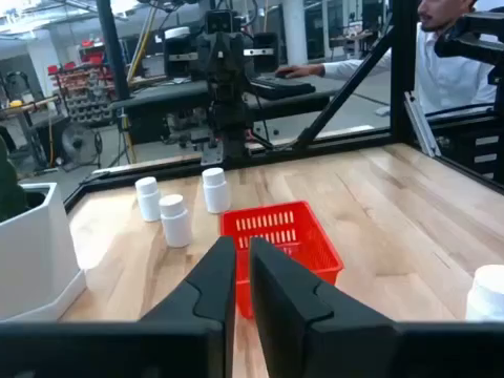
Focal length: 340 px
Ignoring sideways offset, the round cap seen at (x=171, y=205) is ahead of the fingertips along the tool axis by 14.0 in.
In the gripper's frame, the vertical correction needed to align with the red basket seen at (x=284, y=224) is 5.5 in down.
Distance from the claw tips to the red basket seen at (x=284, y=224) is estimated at 14.1 in.
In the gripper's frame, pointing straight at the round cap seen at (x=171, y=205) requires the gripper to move down.
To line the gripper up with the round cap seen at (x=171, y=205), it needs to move 2.7 in left.
